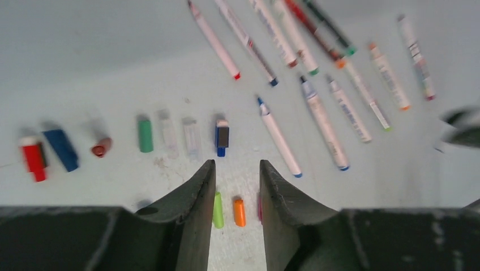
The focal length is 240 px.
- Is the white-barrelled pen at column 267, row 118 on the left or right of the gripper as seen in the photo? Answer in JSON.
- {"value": "right"}
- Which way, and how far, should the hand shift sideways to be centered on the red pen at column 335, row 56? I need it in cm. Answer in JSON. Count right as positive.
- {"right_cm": 12}
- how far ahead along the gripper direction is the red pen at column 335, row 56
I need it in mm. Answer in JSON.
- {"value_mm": 178}
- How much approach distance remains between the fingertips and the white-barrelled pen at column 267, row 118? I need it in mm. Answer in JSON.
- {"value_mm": 109}
